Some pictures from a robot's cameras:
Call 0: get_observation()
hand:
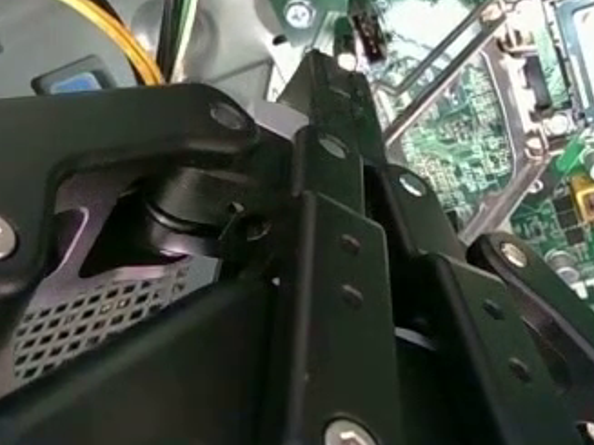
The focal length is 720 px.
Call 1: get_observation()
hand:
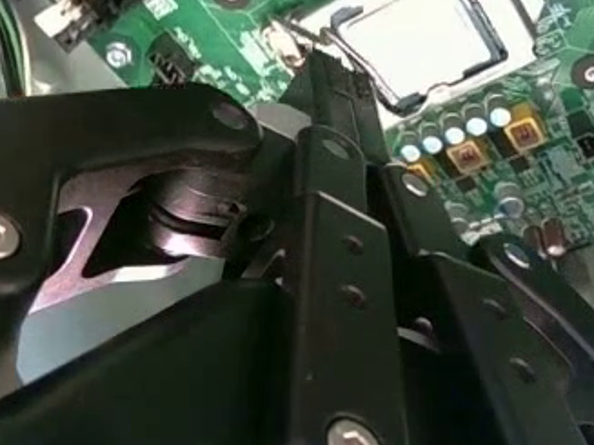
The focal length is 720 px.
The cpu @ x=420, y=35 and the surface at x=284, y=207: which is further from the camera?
the cpu @ x=420, y=35

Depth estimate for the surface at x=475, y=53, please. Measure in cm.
about 20.2 centimeters

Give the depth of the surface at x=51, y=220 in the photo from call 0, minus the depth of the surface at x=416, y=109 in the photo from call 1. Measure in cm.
-13.7 centimeters

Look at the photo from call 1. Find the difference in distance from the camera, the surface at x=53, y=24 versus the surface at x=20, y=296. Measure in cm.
about 12.2 centimeters

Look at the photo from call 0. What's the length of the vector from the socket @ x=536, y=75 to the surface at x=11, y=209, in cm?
about 15.7 centimeters

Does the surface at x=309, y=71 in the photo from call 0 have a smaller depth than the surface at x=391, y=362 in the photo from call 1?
no

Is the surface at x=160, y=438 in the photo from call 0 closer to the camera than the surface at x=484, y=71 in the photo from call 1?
yes

